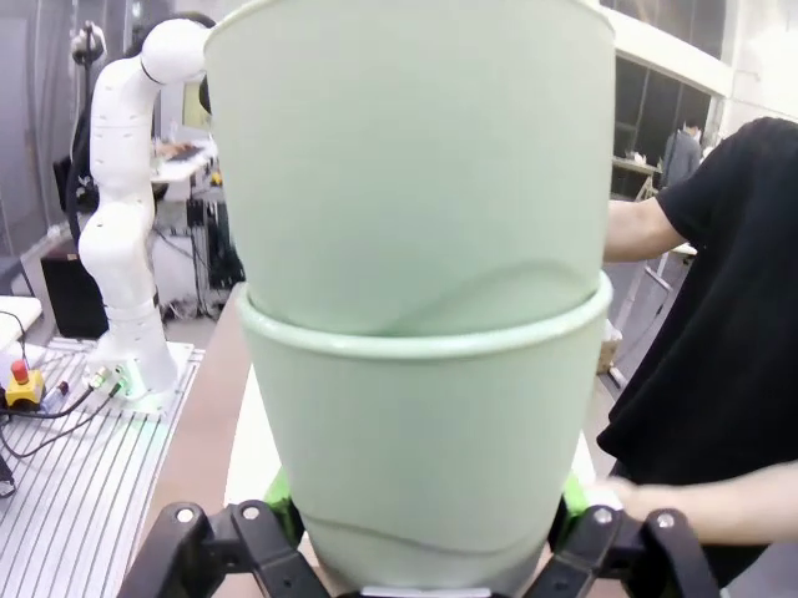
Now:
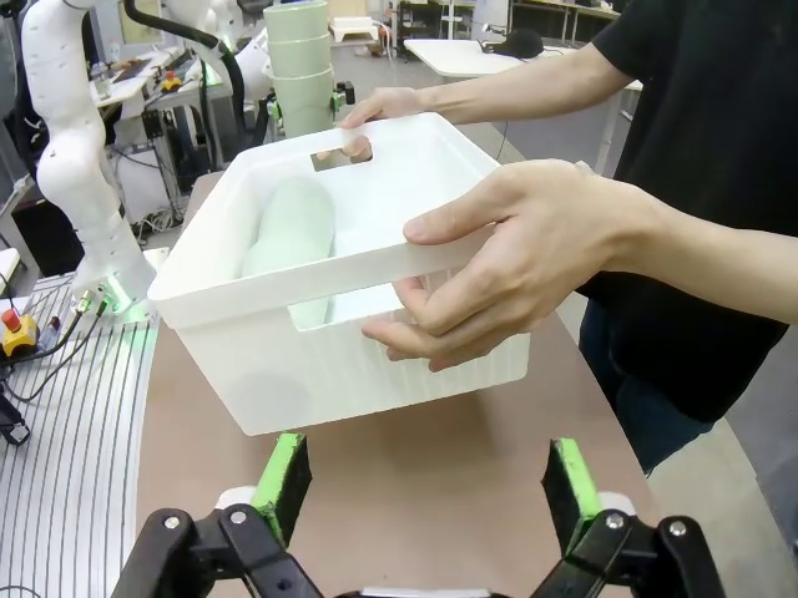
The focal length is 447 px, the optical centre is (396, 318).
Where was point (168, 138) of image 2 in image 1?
[208, 231]
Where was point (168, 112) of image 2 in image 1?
[212, 205]
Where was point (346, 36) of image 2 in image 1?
hidden
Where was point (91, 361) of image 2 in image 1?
[94, 439]
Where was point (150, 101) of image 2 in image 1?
[197, 190]
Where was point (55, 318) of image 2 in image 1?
[64, 383]
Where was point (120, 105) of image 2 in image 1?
[167, 185]
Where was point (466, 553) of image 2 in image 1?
out of view
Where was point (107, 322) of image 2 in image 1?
[118, 404]
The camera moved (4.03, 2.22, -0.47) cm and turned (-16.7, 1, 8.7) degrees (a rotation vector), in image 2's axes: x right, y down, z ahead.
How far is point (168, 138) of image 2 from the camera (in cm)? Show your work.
Same point in image 1: (208, 231)
Lens distortion: too large to triangulate
Depth: about 213.1 cm
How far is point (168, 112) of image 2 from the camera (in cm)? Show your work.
Same point in image 1: (212, 205)
Lens distortion: too large to triangulate
Depth: about 210.4 cm
